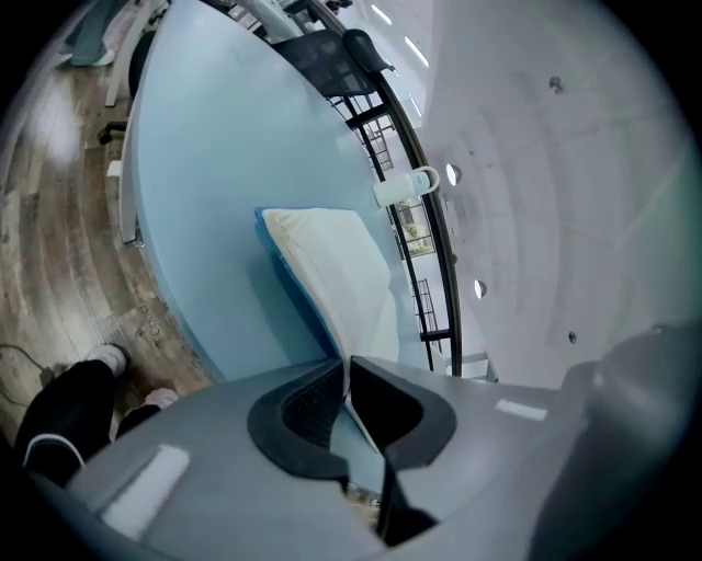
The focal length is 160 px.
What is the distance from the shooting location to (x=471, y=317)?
435.2cm

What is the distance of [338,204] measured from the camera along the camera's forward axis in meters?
0.221

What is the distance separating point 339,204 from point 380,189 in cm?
35.4

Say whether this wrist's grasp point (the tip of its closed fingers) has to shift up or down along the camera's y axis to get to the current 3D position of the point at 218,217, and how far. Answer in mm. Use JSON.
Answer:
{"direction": "up", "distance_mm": 83}

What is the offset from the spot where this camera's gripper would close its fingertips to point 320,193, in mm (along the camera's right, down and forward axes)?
(-38, -150, 70)

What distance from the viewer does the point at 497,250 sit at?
3802 mm

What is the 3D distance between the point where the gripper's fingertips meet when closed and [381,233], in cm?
40.2

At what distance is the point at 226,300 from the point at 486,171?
17.723 ft

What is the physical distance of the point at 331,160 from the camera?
9.52 inches

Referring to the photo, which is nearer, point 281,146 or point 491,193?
point 281,146

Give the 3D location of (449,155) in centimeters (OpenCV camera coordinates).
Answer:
(337.9, -402.3, 422.1)

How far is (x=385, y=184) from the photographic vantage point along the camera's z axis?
0.495 meters

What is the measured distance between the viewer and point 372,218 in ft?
1.305

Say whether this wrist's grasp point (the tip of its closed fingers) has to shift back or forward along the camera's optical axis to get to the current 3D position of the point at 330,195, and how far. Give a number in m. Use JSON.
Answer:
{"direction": "forward", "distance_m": 0.093}

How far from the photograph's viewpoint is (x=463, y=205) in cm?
475.6

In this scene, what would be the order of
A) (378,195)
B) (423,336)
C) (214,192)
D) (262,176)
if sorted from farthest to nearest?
(423,336), (378,195), (262,176), (214,192)

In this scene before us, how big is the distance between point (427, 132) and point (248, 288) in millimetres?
5896

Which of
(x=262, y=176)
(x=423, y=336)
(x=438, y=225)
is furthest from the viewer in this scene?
(x=423, y=336)

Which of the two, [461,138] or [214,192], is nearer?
[214,192]

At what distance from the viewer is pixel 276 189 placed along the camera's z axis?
11.3 cm

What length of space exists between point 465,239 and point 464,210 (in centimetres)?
108.1

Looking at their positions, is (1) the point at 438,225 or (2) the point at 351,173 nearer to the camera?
(2) the point at 351,173

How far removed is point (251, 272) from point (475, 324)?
18.597 feet

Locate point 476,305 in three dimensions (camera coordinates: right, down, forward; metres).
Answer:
(4.265, 0.943, 4.594)

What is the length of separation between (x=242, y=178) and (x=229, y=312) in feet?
0.268

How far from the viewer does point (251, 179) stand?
91mm

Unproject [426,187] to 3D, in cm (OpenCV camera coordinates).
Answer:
(25.7, -28.8, 46.9)
